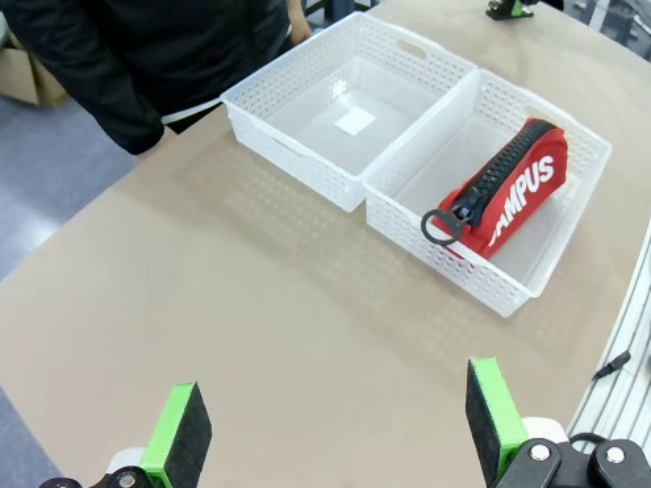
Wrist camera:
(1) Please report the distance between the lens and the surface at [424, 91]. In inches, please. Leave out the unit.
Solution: 27.2
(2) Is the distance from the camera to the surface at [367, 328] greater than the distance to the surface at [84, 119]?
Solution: no
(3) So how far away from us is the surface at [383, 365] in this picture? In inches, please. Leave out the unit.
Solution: 18.1
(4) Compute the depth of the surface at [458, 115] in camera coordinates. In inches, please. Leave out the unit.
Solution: 24.6
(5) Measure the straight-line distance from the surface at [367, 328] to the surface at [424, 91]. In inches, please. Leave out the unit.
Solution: 15.6
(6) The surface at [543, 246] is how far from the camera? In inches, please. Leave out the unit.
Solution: 21.4
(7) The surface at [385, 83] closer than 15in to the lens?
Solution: no
